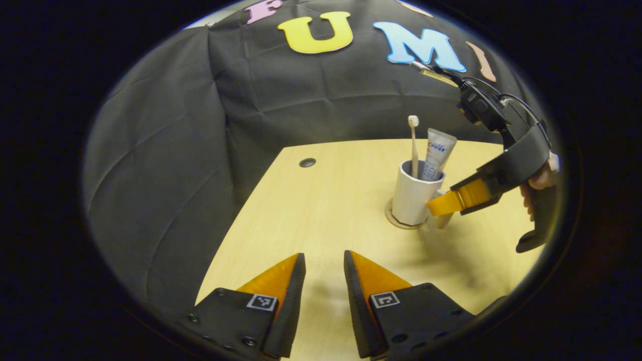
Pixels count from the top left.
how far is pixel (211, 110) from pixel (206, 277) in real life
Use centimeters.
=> roughly 92.0 cm
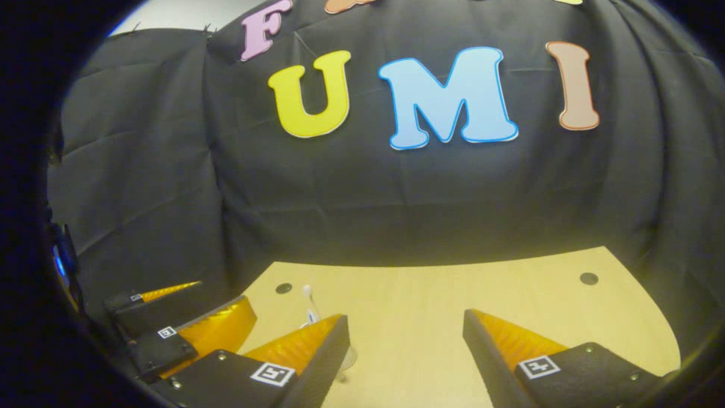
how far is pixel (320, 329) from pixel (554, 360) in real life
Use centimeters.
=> roughly 12.1 cm
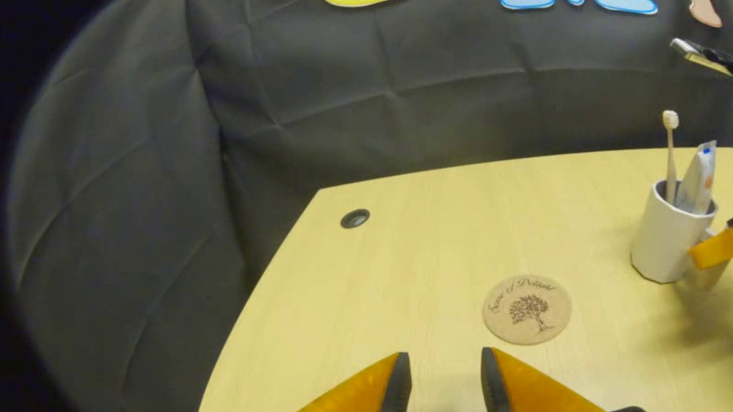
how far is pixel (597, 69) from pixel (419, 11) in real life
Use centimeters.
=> roughly 44.4 cm
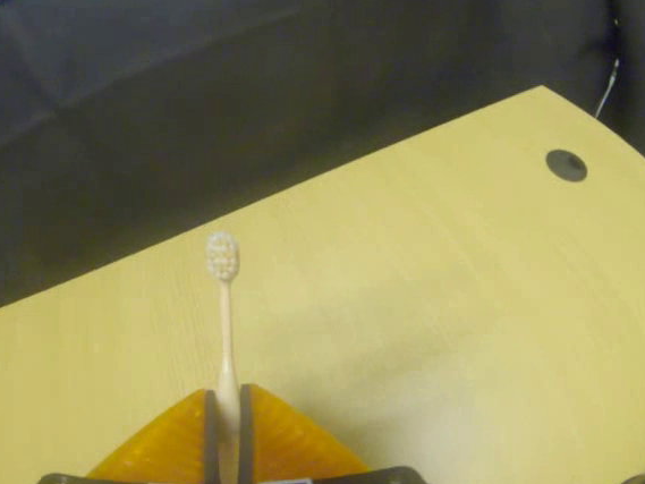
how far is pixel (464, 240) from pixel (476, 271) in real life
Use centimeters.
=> roughly 4.0 cm
